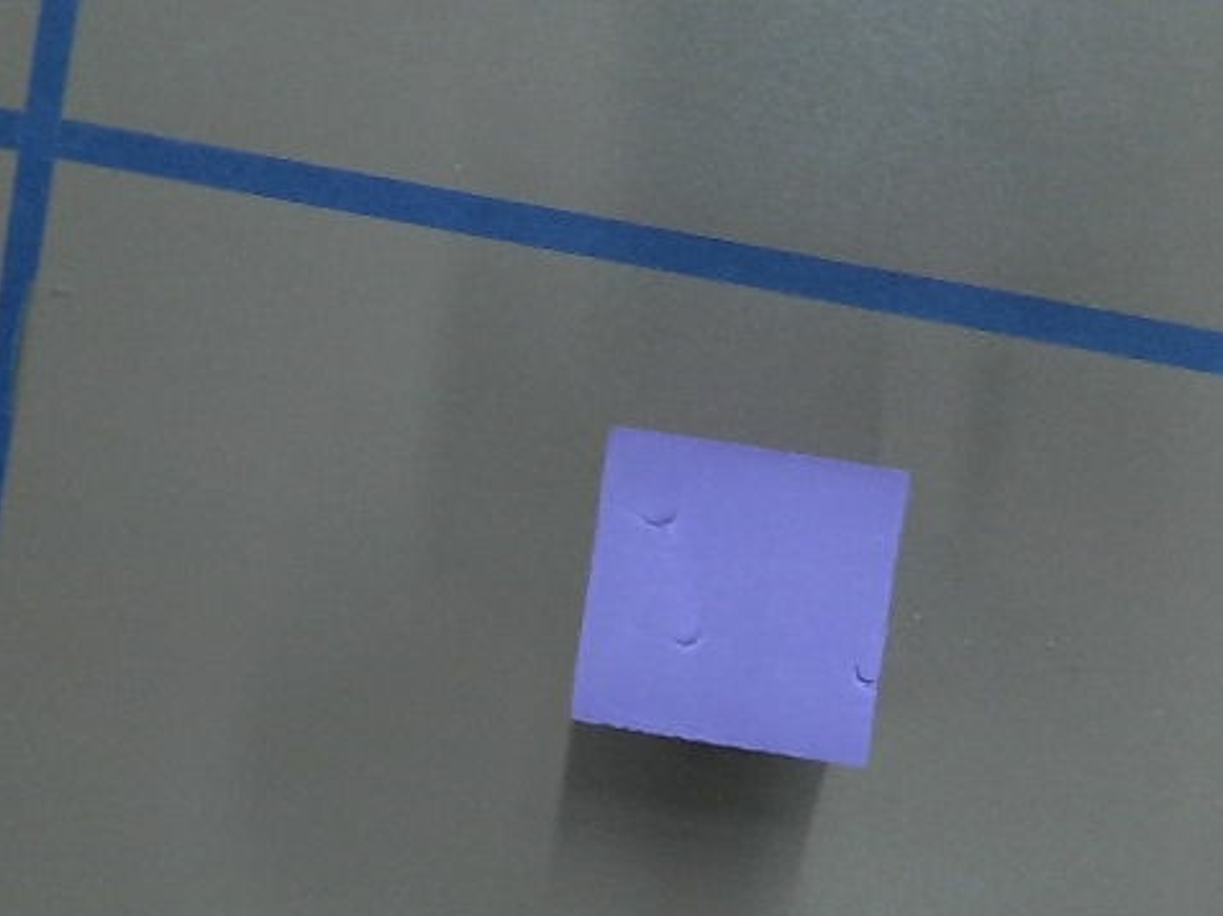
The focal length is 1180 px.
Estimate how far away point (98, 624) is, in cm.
31.1
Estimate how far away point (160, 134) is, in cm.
30.1
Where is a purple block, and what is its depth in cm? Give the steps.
Location: (739, 596)
Edges: (591, 574), (888, 620)
Size in pixels = sqrt((888 - 591)^2 + (620 - 574)^2) = 301 px
True size: about 6.0 cm
Distance from the camera = focal length * true size / size in pixels = 1180 * 6.0 / 301 = 23.5 cm
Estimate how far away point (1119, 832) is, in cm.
29.6
